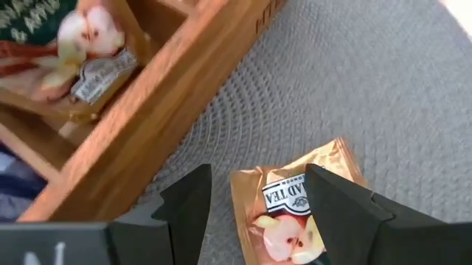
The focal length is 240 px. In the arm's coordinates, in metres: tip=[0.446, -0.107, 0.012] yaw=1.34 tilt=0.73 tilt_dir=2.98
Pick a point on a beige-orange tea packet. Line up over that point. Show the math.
Beige-orange tea packet: pixel (291, 214)
Where the gripper would land: (259, 180)
Offset right in the picture ≈ 0.014 m
Offset up in the picture ≈ -0.016 m
Picture right, in the arm's axes = (cos(yaw), sin(yaw)) = (cos(1.34), sin(1.34)) = (0.229, 0.973)
Picture up, in the arm's axes = (-sin(yaw), cos(yaw)) = (-0.973, 0.229)
Move = offset right * picture right + offset up * picture up = 0.014 * (0.229, 0.973) + (-0.016) * (-0.973, 0.229) = (0.019, 0.010) m
Target = tip + move = (0.446, -0.107) + (0.019, 0.010) = (0.465, -0.097) m
Distance to move = sqrt(0.019^2 + 0.010^2) = 0.021 m
Lined up before the move (within 0.02 m)? 0.021 >= 0.02, so no
